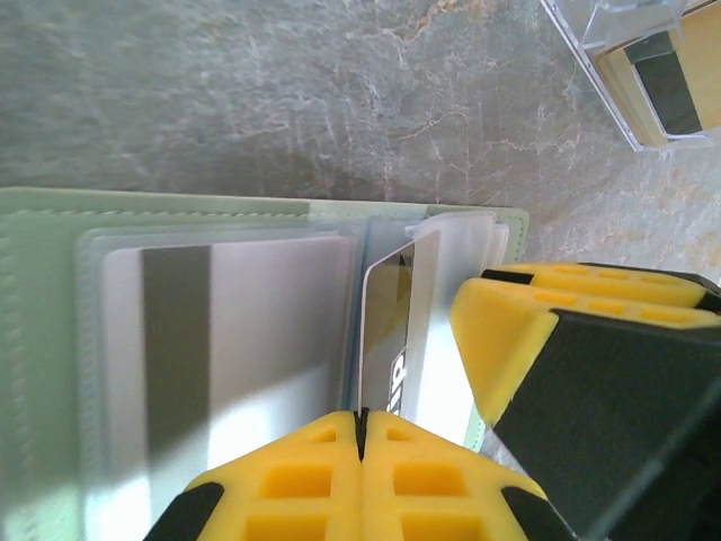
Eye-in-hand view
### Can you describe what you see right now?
A pale green card holder with cards in clear sleeves lies open on a mottled grey surface, with yellow and black gripper fingers in front of it and a clear container in the top right corner.

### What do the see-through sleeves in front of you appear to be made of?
They appear to be made of clear, flexible plastic.

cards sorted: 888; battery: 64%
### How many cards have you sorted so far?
888 cards

### Need depth of the point at (x=37, y=141) from the camera.
6.7 centimeters.

### Looking at this photo, what's the depth of the point at (x=341, y=416)?
8.8 centimeters.

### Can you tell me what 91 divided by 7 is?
It's 13.

### If you measured from the camera, how much farther would the point at (x=454, y=294) be than the point at (x=32, y=244)?
7.7 centimeters.

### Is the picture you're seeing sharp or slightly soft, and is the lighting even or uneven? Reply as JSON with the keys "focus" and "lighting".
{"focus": "slightly soft", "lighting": "uneven"}

### How far into the scene is the credit card at (x=389, y=327), counting from the camera?
12.4 centimeters.

